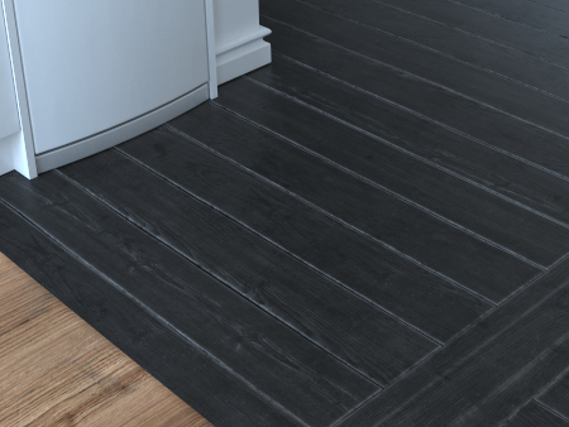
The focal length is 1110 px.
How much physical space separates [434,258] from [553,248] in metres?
0.27

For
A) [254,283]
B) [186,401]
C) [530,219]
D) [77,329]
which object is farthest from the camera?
[530,219]

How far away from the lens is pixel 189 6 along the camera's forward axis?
2.92 meters

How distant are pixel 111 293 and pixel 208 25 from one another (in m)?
0.93

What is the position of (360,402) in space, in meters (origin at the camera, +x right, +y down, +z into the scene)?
(0.14, 0.35, 2.12)

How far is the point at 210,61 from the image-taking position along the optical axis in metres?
3.07

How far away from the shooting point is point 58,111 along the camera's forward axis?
9.04ft

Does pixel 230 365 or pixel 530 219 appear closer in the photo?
pixel 230 365

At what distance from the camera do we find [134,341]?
2269 millimetres

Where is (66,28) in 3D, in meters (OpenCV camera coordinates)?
(-0.53, -0.45, 2.66)

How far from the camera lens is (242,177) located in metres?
2.78

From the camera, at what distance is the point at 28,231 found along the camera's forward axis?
2.60m

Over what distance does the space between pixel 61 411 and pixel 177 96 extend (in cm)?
200

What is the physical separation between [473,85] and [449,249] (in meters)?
0.81

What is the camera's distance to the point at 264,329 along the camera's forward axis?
2.30 m

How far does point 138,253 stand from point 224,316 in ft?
1.00

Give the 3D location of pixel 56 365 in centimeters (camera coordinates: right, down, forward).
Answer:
(-23, 15, 114)

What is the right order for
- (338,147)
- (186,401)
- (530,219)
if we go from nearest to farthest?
(186,401) < (530,219) < (338,147)

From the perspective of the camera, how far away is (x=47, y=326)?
119 cm

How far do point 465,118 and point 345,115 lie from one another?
32 centimetres

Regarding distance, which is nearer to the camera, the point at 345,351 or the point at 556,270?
the point at 345,351

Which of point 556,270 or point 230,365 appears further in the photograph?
point 556,270

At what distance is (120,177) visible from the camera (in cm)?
279
